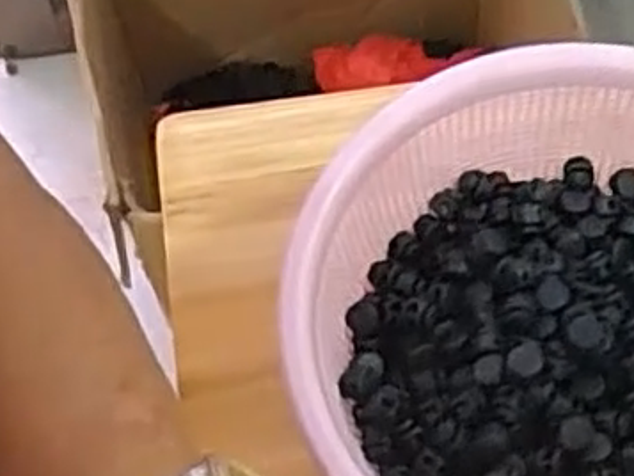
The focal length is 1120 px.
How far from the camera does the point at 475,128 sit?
0.651 metres

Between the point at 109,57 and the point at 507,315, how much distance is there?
3.379 feet

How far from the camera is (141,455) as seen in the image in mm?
290

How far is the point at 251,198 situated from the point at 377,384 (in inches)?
6.06

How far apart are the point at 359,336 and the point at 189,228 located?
13.3cm

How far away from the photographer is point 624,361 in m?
0.525

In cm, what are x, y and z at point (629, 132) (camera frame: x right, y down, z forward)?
(18.3, -6.2, 64.6)

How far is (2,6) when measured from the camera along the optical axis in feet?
5.108

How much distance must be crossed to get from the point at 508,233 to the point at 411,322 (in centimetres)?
7.0

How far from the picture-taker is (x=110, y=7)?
1.416m

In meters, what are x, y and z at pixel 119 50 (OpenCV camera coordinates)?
(-0.248, -0.238, 1.478)

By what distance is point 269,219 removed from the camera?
0.636 m

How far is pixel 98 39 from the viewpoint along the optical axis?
1446mm

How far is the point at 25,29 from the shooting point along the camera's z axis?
5.171 feet

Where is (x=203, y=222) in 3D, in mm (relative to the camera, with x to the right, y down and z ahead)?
(-63, -8, 641)

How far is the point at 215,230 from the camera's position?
25.09 inches
